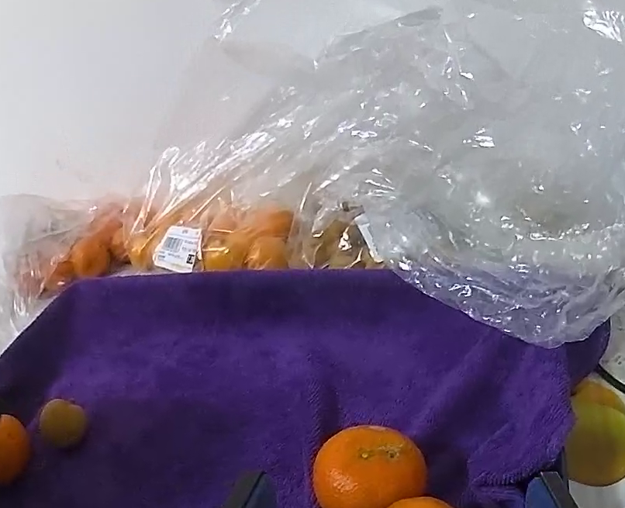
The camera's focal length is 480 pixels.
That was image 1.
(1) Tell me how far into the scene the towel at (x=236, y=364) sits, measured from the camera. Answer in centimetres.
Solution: 26.5
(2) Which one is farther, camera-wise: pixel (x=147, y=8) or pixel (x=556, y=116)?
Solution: pixel (x=147, y=8)
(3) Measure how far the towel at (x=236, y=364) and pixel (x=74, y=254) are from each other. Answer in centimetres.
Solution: 25.7
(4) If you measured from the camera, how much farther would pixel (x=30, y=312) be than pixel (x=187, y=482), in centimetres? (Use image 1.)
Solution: 19.3
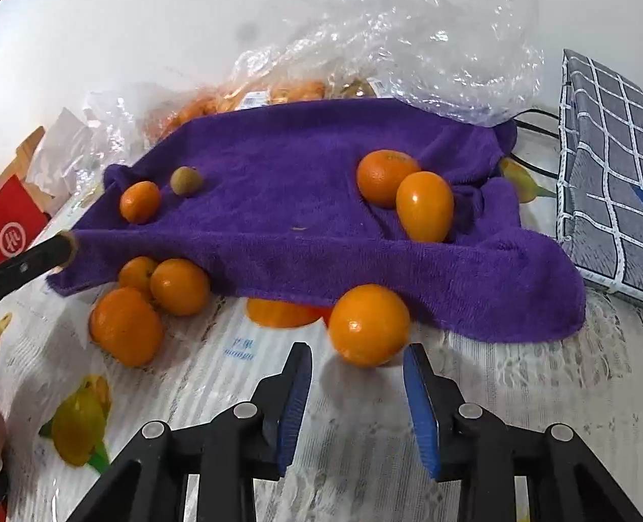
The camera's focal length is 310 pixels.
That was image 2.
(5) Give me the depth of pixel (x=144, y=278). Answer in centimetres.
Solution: 16.4
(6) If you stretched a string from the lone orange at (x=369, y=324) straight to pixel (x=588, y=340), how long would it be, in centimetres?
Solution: 11.2
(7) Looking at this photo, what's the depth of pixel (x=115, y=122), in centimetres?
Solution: 34.7
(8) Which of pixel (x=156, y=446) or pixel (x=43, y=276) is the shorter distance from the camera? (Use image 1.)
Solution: pixel (x=156, y=446)
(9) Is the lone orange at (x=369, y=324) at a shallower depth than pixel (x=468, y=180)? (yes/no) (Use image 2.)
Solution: yes
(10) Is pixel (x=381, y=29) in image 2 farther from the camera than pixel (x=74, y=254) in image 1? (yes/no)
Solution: no
